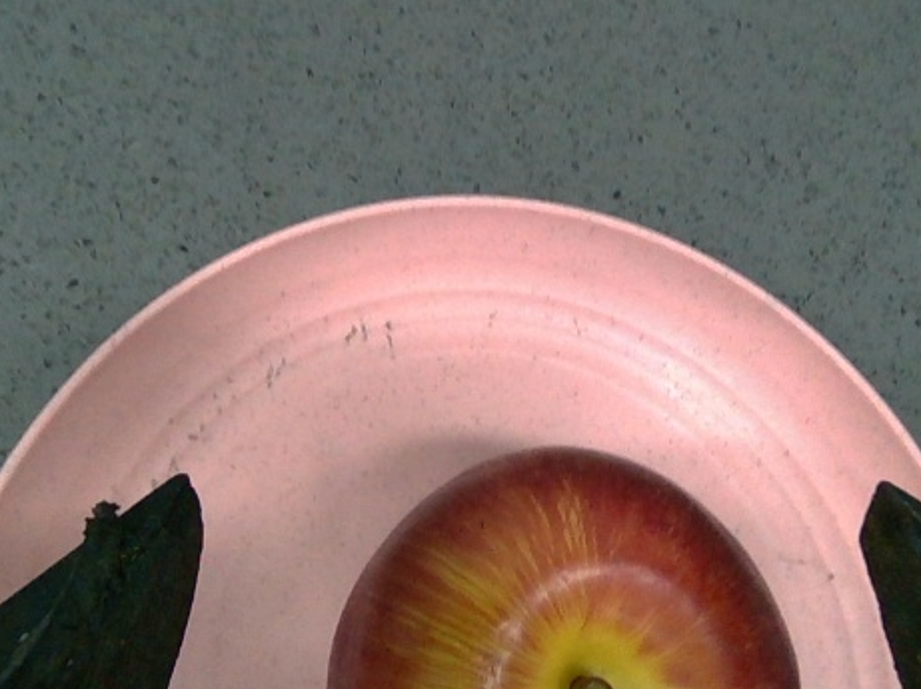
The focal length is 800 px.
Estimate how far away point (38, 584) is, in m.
0.08
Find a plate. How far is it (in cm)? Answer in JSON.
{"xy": [376, 350], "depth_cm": 19.9}
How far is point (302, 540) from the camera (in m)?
0.18
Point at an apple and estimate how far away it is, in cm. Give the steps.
Position in the image: (562, 656)
Edge pixels: (334, 639), (788, 639)
Apparent span = 788 − 334 = 454 px
True span ≈ 7.0 cm
Distance from the camera = focal length × true span / apparent span = 800 × 7.0 / 454 = 12.3 cm
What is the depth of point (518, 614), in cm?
11.4
